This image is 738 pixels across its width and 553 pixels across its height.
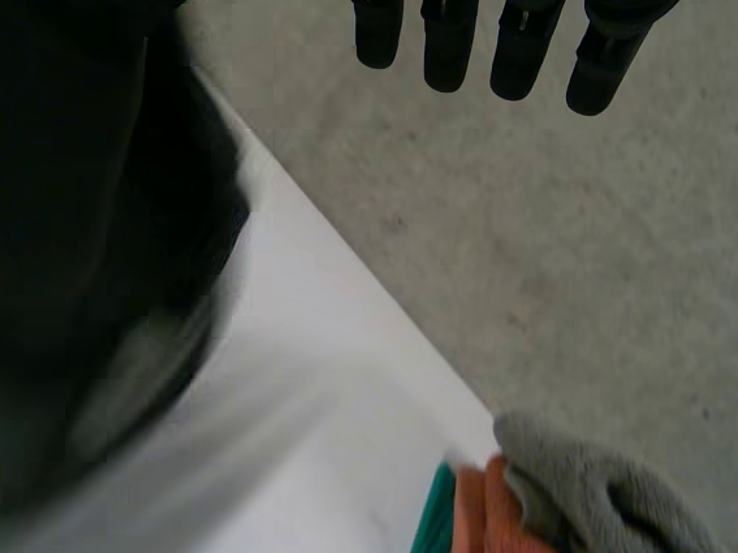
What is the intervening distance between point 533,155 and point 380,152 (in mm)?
202

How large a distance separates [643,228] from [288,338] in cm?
46.9

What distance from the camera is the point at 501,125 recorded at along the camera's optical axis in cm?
66.6

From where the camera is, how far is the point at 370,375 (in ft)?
1.606

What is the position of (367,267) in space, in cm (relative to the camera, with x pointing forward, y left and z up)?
(73.8, 0.2, 1.3)

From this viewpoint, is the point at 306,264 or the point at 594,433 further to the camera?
the point at 594,433

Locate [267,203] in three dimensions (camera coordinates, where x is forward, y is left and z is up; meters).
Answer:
(0.592, 0.118, 0.085)

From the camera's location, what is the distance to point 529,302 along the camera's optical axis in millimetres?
682

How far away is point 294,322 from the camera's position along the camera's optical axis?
1.456 ft

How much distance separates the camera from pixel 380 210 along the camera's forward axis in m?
0.724

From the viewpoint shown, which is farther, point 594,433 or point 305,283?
point 594,433

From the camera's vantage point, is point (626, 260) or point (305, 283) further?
point (626, 260)

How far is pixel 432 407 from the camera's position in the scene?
558mm

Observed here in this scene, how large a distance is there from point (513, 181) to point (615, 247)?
0.149m

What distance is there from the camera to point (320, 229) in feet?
2.255

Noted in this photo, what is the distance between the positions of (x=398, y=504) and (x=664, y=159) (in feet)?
1.679

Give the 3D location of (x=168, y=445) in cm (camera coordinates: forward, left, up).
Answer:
(25.4, 10.1, -8.5)

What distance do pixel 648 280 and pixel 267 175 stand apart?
0.498 m

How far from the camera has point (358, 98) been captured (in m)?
0.714

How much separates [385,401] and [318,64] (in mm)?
494

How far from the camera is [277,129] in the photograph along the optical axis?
75.4cm
